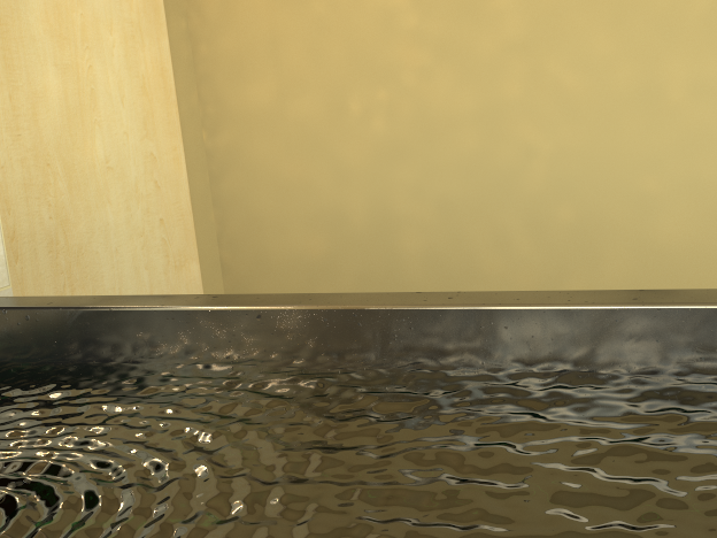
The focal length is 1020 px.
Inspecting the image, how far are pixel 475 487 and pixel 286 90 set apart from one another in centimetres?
341

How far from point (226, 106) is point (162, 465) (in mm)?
3322

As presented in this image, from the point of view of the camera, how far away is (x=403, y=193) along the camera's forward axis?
4.33 meters

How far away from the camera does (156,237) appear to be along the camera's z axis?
438cm

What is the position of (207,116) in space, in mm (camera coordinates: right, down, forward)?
(-693, -700, 4670)

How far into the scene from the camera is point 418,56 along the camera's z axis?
4163mm

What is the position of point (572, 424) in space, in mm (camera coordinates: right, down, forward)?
(298, 215, 1421)

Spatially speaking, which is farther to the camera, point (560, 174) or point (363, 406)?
point (560, 174)

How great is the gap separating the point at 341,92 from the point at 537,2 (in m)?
0.94

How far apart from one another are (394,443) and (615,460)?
311 mm

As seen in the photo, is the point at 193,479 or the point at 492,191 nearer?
the point at 193,479

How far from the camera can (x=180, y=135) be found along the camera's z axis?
453 cm

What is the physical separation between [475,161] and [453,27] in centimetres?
55

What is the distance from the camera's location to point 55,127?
3.84 m

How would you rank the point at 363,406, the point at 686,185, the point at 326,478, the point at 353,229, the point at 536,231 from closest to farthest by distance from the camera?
the point at 326,478 < the point at 363,406 < the point at 686,185 < the point at 536,231 < the point at 353,229

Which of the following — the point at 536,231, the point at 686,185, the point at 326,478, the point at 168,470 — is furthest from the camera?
the point at 536,231

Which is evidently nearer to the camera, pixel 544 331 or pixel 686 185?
pixel 544 331

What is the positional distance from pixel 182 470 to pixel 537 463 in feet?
1.61

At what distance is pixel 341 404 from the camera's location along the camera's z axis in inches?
64.4

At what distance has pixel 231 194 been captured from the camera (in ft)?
15.5

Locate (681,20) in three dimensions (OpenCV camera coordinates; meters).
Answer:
(1.20, -0.92, 3.68)

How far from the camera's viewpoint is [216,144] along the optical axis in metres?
4.68

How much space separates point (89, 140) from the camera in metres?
4.00
